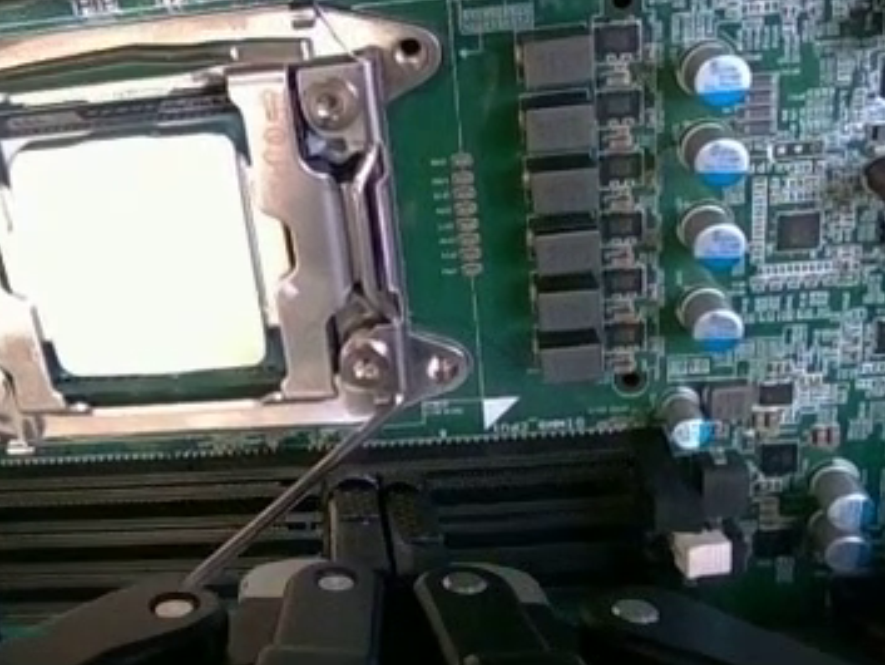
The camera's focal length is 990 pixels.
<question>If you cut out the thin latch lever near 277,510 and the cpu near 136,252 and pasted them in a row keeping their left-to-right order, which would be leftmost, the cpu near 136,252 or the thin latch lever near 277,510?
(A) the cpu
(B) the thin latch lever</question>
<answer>A</answer>
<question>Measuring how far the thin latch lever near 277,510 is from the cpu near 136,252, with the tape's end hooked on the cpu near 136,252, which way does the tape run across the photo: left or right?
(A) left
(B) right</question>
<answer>B</answer>
